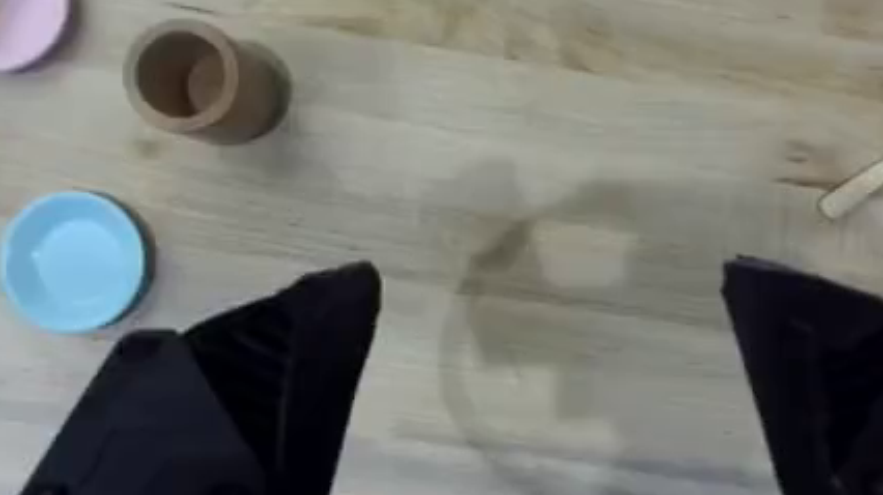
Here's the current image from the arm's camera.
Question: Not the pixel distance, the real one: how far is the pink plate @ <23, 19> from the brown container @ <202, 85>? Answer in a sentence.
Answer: I get 11.2 cm.

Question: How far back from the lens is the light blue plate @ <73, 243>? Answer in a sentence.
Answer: Its depth is about 42.9 cm.

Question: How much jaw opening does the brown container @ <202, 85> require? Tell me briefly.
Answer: About 5.3 cm across.

